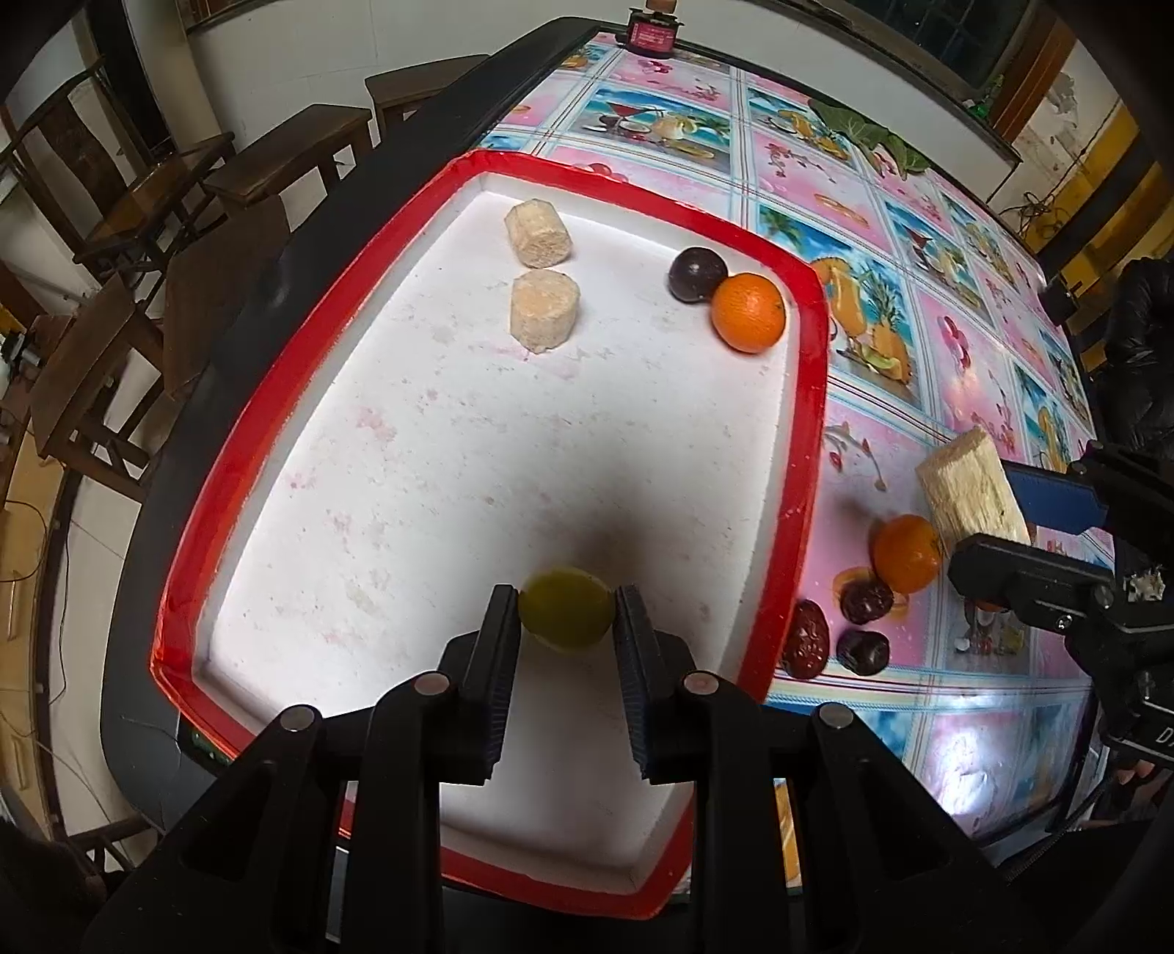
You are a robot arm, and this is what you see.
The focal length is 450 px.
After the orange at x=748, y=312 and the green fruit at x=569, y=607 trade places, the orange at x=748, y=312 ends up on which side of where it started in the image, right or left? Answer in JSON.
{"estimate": "left"}
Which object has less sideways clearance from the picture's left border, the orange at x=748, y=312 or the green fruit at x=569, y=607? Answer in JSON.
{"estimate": "the green fruit"}
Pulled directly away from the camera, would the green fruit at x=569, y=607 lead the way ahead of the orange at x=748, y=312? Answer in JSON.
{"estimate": "no"}
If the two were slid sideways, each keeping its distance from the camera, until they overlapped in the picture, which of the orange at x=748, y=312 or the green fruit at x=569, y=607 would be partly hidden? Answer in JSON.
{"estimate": "the orange"}
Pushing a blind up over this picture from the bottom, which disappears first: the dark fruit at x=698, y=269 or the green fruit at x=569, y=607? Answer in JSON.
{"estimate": "the green fruit"}
